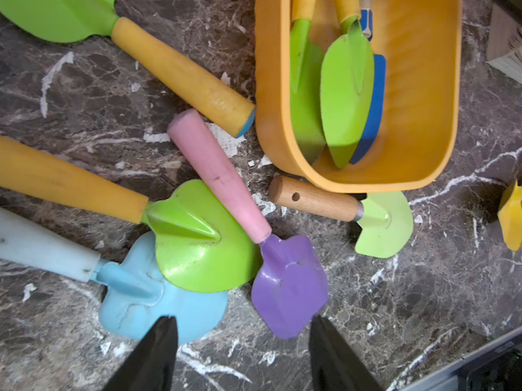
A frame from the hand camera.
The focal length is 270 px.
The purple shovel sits 0.127 m from the gripper's fingertips.
